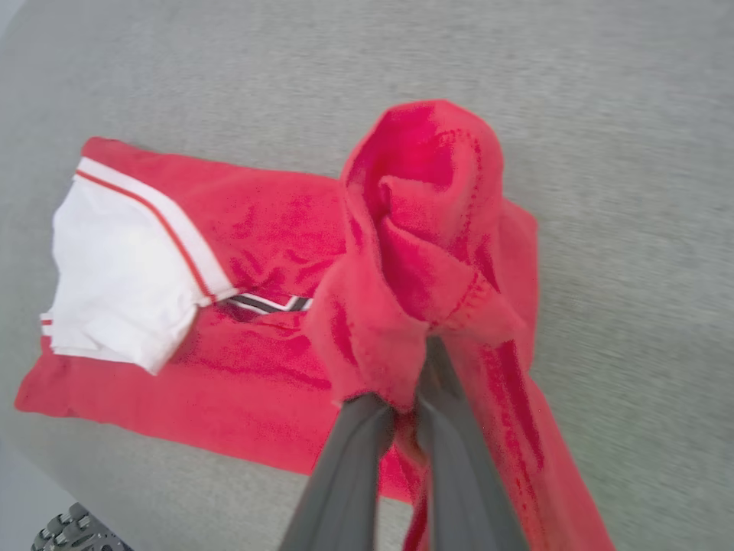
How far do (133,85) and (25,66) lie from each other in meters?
0.24

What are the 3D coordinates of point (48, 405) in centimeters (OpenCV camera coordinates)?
(-21.3, 8.7, 26.2)

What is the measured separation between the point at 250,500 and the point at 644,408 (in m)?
0.20

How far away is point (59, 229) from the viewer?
25.7 cm

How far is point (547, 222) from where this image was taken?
0.557 ft

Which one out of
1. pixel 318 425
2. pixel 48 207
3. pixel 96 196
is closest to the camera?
pixel 318 425

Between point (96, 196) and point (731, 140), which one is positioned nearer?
point (731, 140)

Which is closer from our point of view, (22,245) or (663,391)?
(663,391)

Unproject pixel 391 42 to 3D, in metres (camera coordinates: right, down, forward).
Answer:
(0.015, -0.144, 0.230)

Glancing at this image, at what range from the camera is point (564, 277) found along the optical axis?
0.16 metres

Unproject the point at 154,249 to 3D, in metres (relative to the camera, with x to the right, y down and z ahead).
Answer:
(-0.123, -0.015, 0.228)

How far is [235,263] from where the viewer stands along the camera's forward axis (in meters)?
0.21

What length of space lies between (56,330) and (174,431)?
0.347ft

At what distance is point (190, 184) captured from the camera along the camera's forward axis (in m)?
0.24

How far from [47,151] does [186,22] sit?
0.17m

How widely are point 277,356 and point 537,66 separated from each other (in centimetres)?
20.5

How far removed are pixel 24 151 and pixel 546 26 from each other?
466mm

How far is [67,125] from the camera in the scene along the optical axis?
354 mm

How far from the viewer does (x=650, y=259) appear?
0.494 ft

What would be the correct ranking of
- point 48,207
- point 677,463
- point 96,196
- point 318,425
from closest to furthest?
point 677,463, point 318,425, point 96,196, point 48,207

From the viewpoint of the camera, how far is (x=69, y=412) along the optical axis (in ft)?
0.85

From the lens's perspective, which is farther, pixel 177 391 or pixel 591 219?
pixel 177 391

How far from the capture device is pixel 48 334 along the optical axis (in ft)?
0.84
